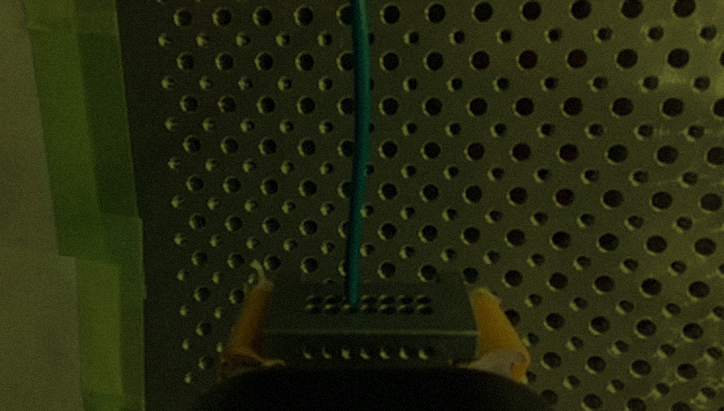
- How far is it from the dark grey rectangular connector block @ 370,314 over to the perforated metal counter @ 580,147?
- 185 millimeters
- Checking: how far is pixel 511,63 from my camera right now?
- 261 millimeters
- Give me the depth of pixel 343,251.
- 294 millimeters
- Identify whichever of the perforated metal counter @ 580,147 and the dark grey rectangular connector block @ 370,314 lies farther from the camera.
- the perforated metal counter
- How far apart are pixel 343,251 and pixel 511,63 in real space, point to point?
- 118 millimeters
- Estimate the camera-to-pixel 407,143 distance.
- 277 millimeters
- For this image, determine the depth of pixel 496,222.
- 276 millimeters
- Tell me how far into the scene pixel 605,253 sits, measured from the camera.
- 269 millimeters
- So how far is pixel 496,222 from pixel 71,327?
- 246 millimeters
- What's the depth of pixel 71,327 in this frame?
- 338 millimeters
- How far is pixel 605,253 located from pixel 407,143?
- 103 millimeters
